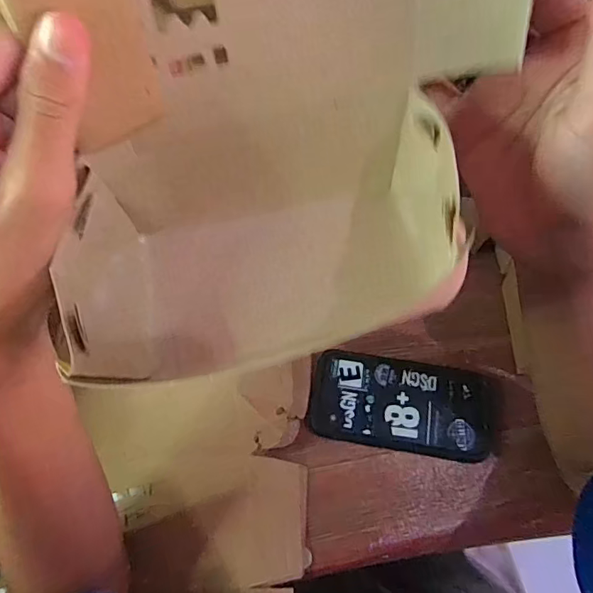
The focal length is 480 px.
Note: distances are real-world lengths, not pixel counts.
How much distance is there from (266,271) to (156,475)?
239 millimetres

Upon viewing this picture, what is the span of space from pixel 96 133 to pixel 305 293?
0.347 feet

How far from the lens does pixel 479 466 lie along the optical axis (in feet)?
1.257

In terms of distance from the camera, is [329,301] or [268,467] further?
[268,467]

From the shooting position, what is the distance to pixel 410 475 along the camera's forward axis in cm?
38.9

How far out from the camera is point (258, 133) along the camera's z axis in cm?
20.7

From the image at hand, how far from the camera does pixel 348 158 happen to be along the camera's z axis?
0.219 m

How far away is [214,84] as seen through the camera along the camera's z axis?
7.50 inches

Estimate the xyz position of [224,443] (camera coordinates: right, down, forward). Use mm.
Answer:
(-58, 117, 380)

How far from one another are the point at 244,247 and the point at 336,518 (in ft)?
0.822

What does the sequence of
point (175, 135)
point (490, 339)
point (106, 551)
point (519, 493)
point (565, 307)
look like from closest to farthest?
point (175, 135), point (565, 307), point (106, 551), point (519, 493), point (490, 339)

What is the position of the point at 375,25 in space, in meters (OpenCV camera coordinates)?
(0.030, -0.105, 0.183)

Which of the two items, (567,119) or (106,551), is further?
(106,551)

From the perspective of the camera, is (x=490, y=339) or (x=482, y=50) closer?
(x=482, y=50)

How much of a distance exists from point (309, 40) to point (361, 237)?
3.30 inches

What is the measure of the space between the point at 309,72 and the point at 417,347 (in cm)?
29.3

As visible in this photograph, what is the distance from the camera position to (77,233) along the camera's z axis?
0.612ft

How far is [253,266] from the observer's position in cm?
22.5

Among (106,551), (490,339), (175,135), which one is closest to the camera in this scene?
(175,135)

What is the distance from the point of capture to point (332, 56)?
0.190m

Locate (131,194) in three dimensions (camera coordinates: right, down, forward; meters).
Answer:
(-0.073, -0.045, 0.210)

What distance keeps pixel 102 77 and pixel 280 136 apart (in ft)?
0.243

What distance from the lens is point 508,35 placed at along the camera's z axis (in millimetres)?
171
